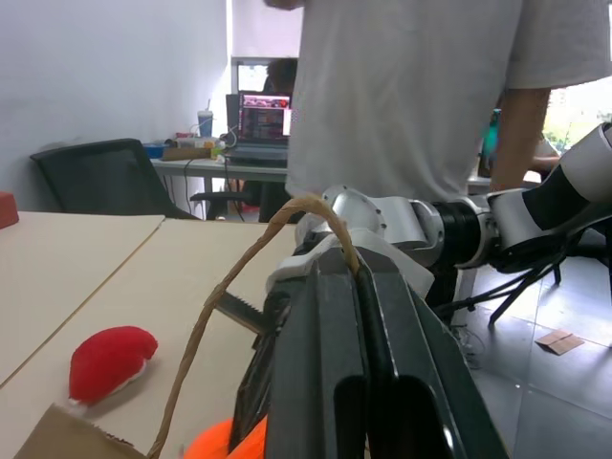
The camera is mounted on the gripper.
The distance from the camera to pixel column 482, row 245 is 32.5 cm.
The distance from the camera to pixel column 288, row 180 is 75.6 cm.
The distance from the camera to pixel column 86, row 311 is 41.9 cm.
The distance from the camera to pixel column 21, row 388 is 30.8 cm.
